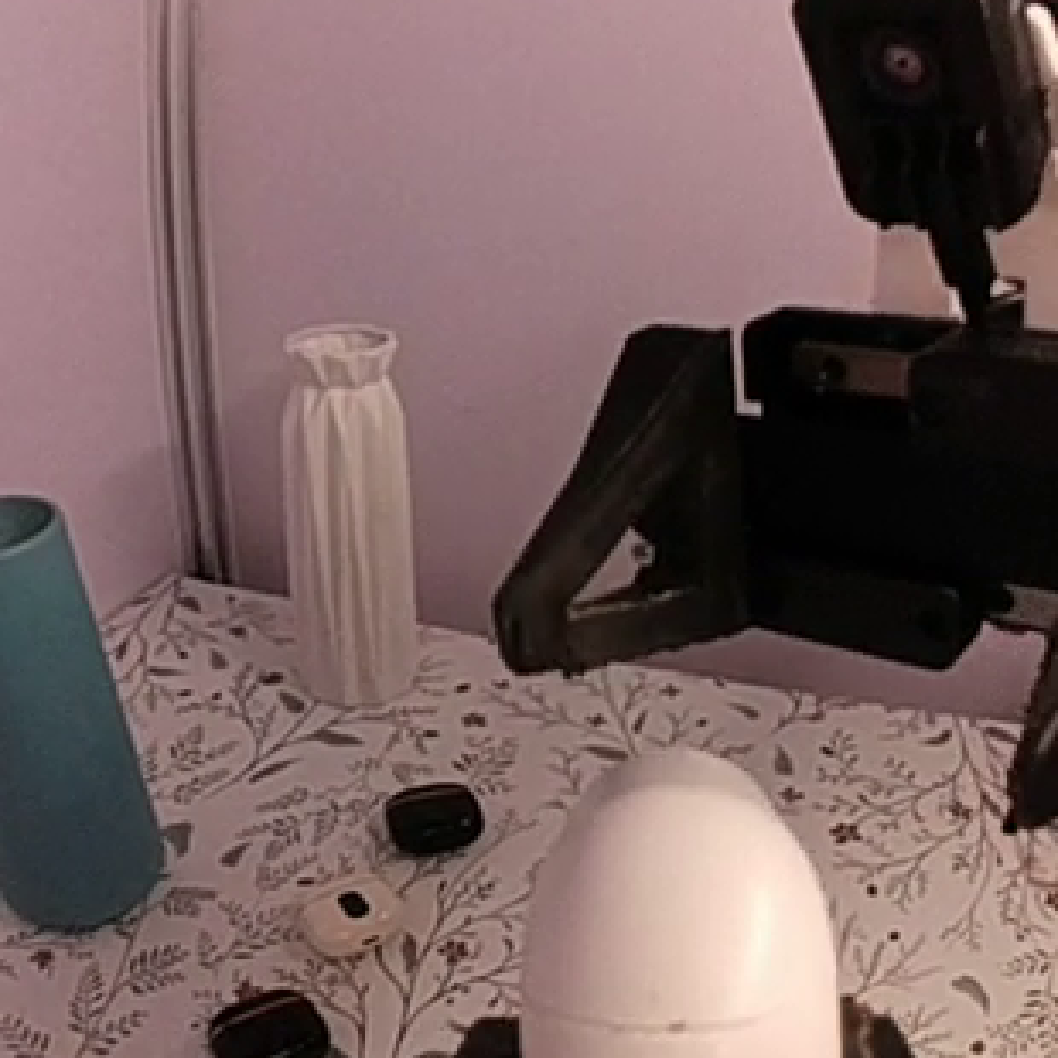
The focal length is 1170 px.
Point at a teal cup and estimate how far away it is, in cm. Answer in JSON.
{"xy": [46, 711], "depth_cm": 47.6}
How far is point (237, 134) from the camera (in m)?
0.798
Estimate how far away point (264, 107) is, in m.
0.785
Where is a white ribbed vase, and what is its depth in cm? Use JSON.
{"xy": [356, 513], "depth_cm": 68.8}
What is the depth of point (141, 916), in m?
0.536
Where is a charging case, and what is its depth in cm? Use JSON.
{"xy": [680, 1001], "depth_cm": 7.2}
